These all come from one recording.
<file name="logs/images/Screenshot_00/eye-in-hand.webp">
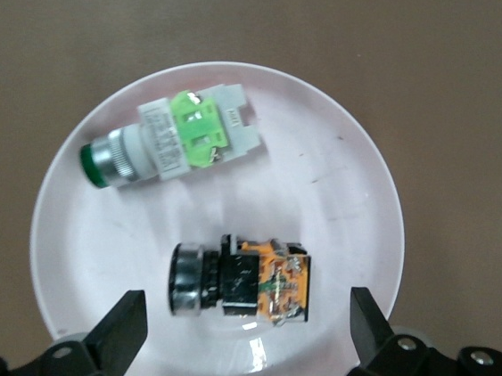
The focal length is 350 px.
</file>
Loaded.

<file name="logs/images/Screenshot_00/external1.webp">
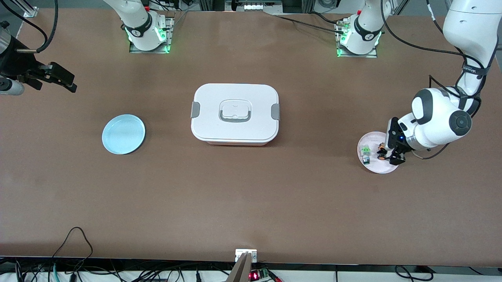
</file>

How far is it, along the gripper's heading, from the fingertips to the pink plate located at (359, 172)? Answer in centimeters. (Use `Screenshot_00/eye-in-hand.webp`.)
2.9 cm
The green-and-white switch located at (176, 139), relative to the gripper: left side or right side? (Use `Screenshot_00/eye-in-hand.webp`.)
left
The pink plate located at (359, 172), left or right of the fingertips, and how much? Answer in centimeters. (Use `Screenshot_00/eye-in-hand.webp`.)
right 5.7 cm
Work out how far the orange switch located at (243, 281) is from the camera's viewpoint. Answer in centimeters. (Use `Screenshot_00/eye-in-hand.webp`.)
16.2 cm
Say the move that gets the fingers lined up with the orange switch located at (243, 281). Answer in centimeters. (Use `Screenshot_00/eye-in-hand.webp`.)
left 0.3 cm and up 0.8 cm
